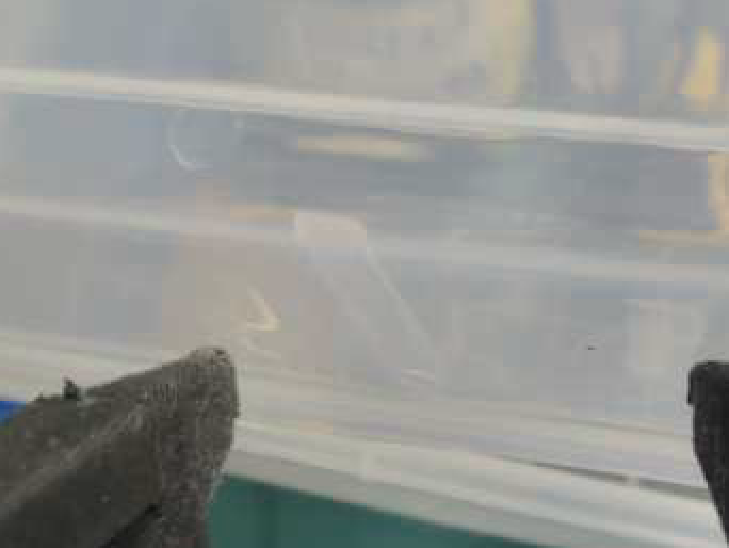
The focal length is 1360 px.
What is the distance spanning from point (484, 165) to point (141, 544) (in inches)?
8.19

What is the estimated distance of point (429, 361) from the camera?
1.045ft

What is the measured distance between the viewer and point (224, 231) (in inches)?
13.03

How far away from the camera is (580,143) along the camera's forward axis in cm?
33.5

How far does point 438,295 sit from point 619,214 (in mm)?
49

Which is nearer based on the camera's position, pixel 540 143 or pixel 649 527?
pixel 649 527

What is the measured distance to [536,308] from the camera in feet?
1.055

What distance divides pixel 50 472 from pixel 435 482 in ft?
0.415

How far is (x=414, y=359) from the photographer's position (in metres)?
0.319

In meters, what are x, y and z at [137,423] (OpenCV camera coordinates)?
(-0.022, 0.014, 0.132)

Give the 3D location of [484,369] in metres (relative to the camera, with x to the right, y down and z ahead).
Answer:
(0.028, 0.022, 0.316)

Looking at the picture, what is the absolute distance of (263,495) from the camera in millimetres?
309

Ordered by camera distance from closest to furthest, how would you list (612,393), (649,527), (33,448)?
(33,448), (649,527), (612,393)

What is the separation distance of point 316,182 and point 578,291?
0.069 m

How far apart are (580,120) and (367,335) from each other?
0.246 feet

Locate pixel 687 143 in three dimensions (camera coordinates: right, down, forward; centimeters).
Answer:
(7.9, -3.2, 33.1)

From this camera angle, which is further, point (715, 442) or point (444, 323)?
point (444, 323)

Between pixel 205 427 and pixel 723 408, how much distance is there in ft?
0.191

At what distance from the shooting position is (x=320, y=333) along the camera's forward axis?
32.3cm

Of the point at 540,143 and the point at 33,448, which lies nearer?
the point at 33,448

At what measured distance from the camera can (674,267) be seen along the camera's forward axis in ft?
1.058

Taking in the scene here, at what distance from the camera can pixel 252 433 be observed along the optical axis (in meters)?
0.237

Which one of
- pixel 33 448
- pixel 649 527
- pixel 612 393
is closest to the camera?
pixel 33 448
